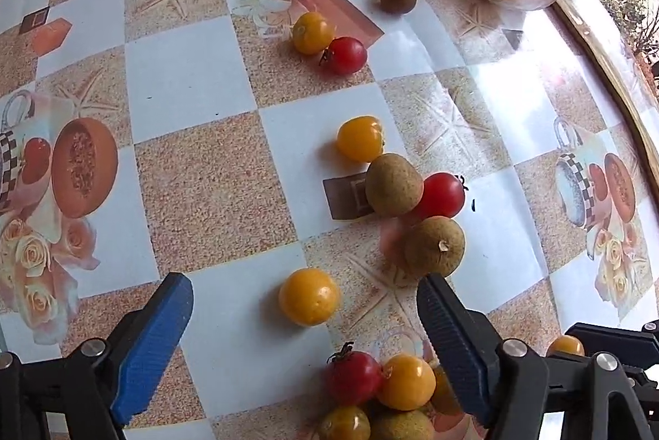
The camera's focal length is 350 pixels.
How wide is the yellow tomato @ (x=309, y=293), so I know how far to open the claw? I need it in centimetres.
Around 2.3 centimetres, I'd say.

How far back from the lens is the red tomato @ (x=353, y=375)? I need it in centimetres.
Its depth is about 11.8 centimetres.

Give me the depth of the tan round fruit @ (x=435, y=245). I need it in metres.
Around 0.131 metres.

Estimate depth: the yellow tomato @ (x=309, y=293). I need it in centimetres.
12.9 centimetres.

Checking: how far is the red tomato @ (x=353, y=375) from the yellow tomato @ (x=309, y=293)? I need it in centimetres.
It comes to 3.7 centimetres.

